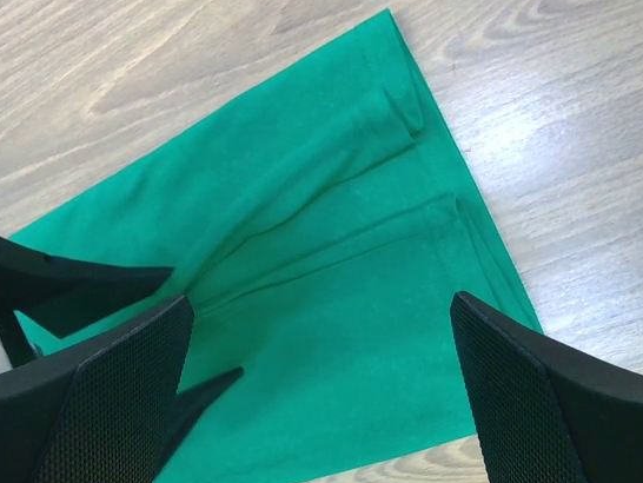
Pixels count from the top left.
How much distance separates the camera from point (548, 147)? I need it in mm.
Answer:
Along the camera's viewing axis, point (548, 147) is 241 mm out.
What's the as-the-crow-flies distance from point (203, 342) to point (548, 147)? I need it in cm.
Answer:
The direct distance between point (203, 342) and point (548, 147) works out to 23 cm.
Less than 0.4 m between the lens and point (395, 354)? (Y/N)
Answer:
Y.
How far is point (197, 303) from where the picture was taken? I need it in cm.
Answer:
The range from the camera to point (197, 303) is 30 cm.
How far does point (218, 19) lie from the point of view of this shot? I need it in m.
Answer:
In this image, the depth of point (218, 19) is roughly 0.28 m.
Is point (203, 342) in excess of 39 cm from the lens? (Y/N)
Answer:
N.
